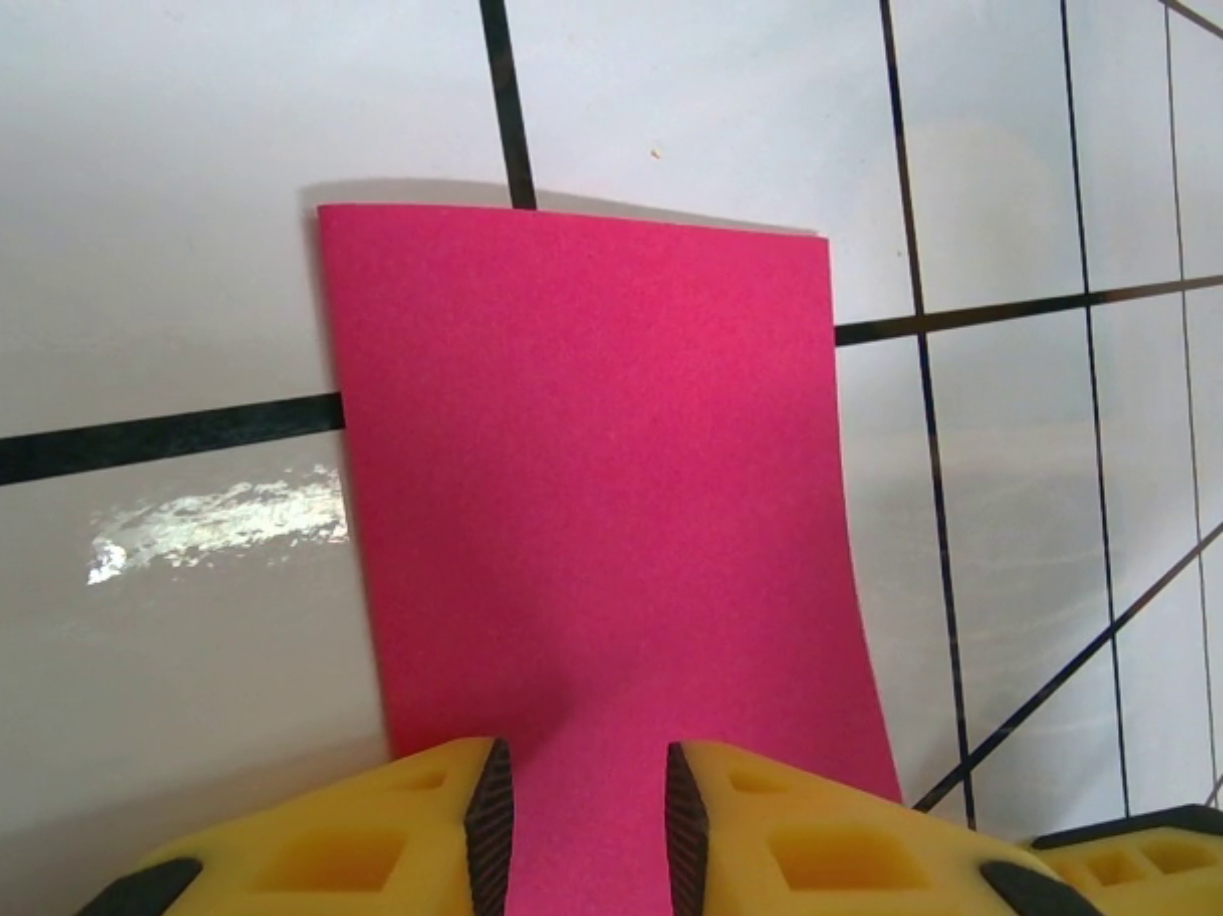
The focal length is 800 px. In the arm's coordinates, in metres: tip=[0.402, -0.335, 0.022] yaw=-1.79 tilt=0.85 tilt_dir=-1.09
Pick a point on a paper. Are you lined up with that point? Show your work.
Paper: pixel (603, 503)
Going straight down, the gripper lands at: (535, 756)
Offset right in the image ≈ 0.011 m
Offset up in the image ≈ 0.032 m
Image right, in the arm's axes = (cos(yaw), sin(yaw)) = (cos(-1.79), sin(-1.79)) = (-0.217, -0.976)
Image up, in the arm's axes = (-sin(yaw), cos(yaw)) = (0.976, -0.217)
Move = offset right * image right + offset up * image up = 0.011 * (-0.217, -0.976) + 0.032 * (0.976, -0.217) = (0.029, -0.018) m
Target = tip + move = (0.402, -0.335) + (0.029, -0.018) = (0.431, -0.353) m
Distance to move = sqrt(0.029^2 + (-0.018)^2) = 0.034 m
Lined up (within 0.02 m)? 0.034 >= 0.02, so no
